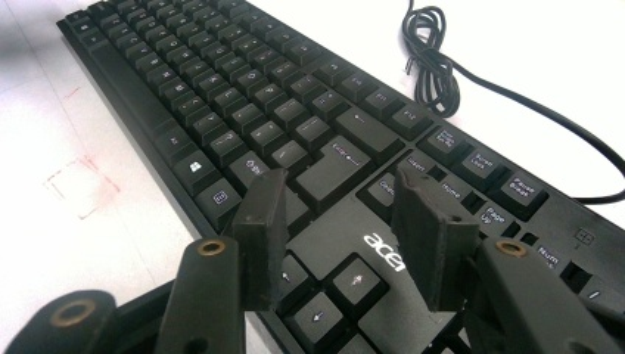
Prompt: Which is closer: pixel (316, 24), pixel (494, 142)?
[a] pixel (316, 24)
[b] pixel (494, 142)
Response: [b] pixel (494, 142)

Prompt: Which is closer: pixel (605, 185), pixel (308, 300)?
[a] pixel (308, 300)
[b] pixel (605, 185)
Response: [a] pixel (308, 300)

Prompt: Which is closer: pixel (585, 254), pixel (484, 167)?
[a] pixel (585, 254)
[b] pixel (484, 167)
Response: [a] pixel (585, 254)

Prompt: For this image, determine the depth of pixel (295, 168).
[a] 0.071m
[b] 0.689m
[c] 0.152m
[d] 0.323m
Response: [c] 0.152m

